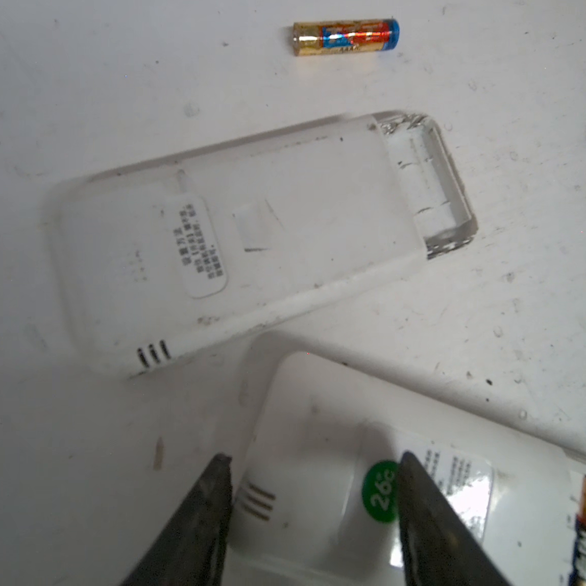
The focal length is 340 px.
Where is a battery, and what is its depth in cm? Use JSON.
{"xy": [332, 35], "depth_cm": 13.0}
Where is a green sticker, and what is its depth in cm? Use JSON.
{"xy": [380, 480], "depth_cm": 9.6}
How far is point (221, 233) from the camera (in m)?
0.101
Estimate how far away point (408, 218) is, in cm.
11.3
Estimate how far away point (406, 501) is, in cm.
8.5
